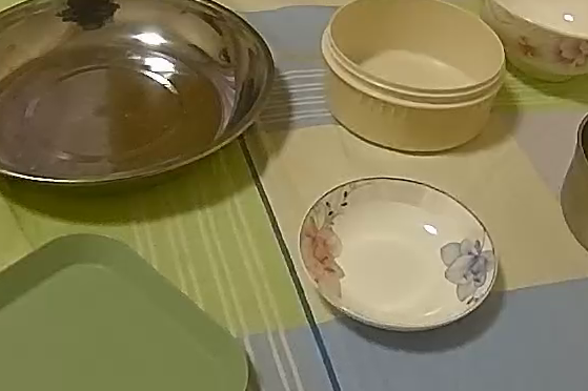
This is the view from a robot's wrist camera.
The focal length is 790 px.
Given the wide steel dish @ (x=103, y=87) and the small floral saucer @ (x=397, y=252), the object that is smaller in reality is the small floral saucer.
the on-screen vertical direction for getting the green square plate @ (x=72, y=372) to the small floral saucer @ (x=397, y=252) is up
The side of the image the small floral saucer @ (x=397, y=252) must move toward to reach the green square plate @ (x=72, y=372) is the left.
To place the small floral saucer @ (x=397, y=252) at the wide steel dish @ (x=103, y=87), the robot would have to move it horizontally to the left in the image.
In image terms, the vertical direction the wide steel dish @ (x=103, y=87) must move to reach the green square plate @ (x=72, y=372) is down.
